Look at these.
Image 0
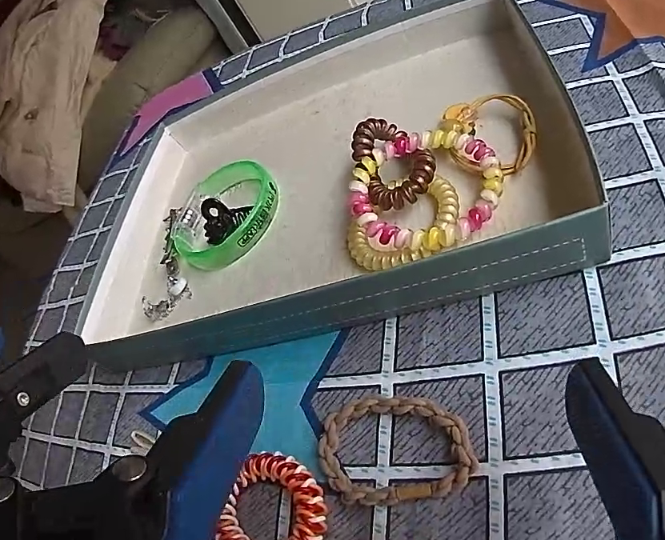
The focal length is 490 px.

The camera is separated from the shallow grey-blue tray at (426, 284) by 19 centimeters.
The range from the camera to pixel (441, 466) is 17 centimeters.
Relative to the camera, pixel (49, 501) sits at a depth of 7 centimeters.
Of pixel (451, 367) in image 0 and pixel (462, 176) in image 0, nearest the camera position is pixel (451, 367) in image 0.
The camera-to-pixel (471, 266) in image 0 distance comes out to 18 centimeters.
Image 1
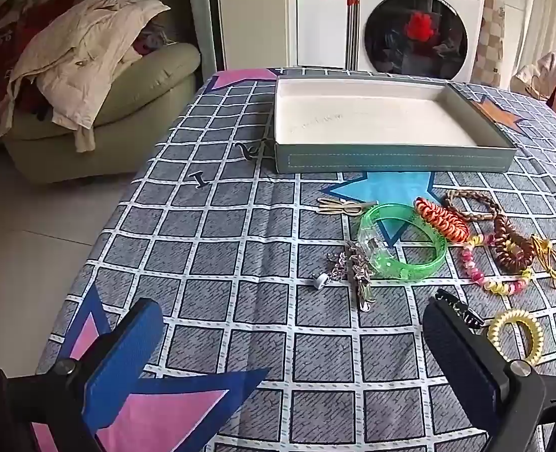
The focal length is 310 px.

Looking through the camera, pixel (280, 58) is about 106 centimeters away.
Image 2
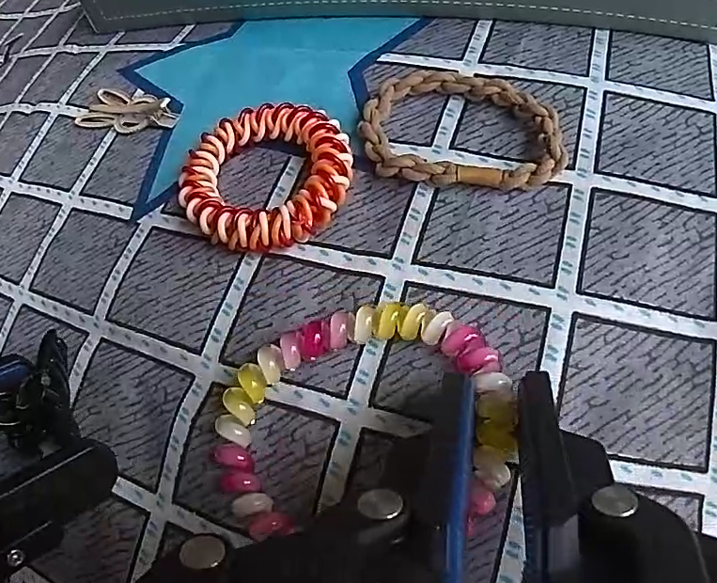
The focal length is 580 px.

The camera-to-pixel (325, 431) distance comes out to 14 centimeters.
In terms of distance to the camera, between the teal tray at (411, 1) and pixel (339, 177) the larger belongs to the teal tray at (411, 1).
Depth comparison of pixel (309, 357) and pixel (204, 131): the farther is pixel (204, 131).
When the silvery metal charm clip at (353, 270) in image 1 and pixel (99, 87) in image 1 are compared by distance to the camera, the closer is the silvery metal charm clip at (353, 270) in image 1.
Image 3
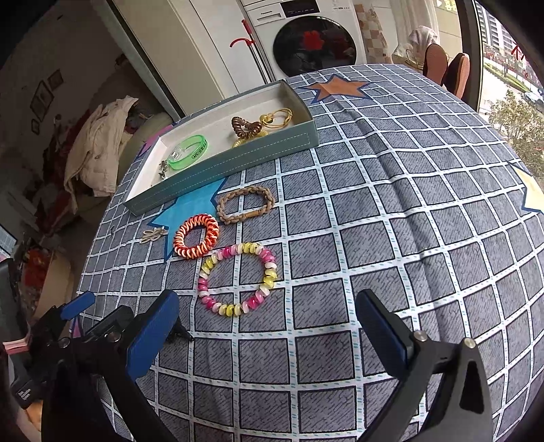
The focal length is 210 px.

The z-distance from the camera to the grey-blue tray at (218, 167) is 24 centimeters.
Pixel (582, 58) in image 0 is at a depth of 24 centimeters.
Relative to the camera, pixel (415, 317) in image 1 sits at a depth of 20 centimeters.
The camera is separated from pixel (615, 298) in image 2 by 13 centimeters.
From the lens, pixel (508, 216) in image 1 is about 26 centimeters away.
